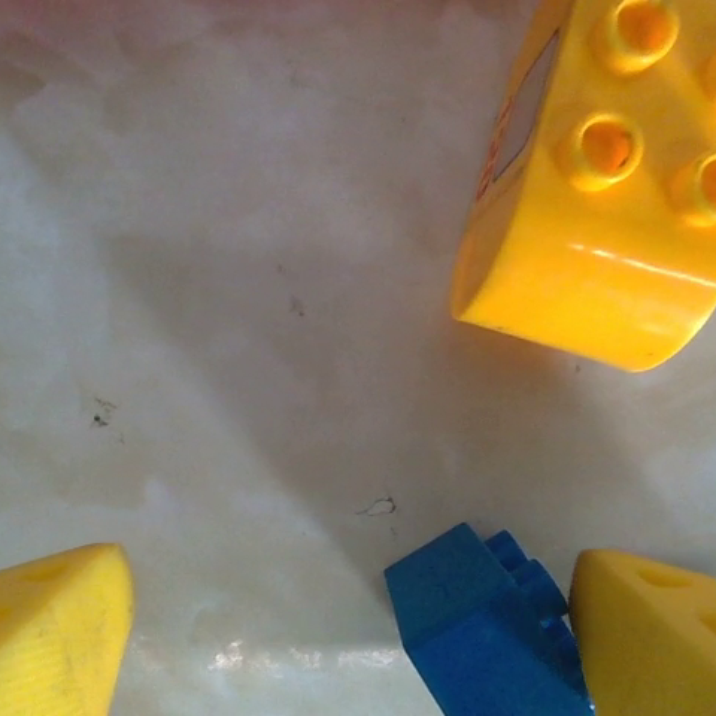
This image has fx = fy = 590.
- Would the blue brick at pixel <484, 628> get closer to the centre if the camera's view shifted left?
(A) no (B) yes
- (A) no
- If a caption for this image read 'the blue brick at pixel <484, 628> is on the left, the rounded yellow brick at pixel <625, 179> is on the right', would the caption contain an error?
(A) no (B) yes
- (A) no
- Scanning this image left to right, as in English, would you reach the rounded yellow brick at pixel <625, 179> after or before the centre?
(A) before (B) after
- (B) after
- If the screen darkens row by row starting at the bottom, which of the blue brick at pixel <484, 628> or the rounded yellow brick at pixel <625, 179> goes dark first?
(A) the blue brick (B) the rounded yellow brick
- (A) the blue brick
